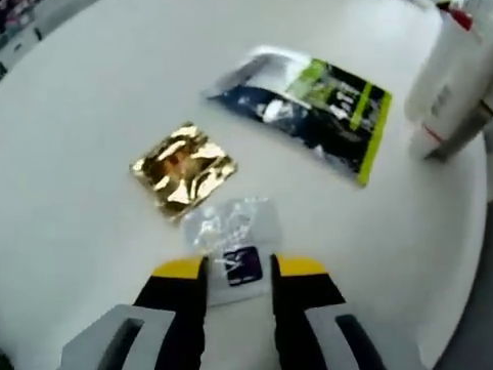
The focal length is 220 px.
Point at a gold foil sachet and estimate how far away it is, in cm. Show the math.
Position in the image: (185, 168)
Edges: (154, 193), (216, 144)
Apparent size = √((216 - 154)² + (193 - 144)²) = 79 px
True size ≈ 5.9 cm
Depth = focal length × true size / apparent size = 220 × 5.9 / 79 = 16.4 cm
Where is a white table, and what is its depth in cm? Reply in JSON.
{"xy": [57, 116], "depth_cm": 20.6}
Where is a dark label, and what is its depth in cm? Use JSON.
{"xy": [242, 266], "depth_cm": 12.1}
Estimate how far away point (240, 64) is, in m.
0.210
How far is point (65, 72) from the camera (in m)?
0.261
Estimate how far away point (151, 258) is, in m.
0.126
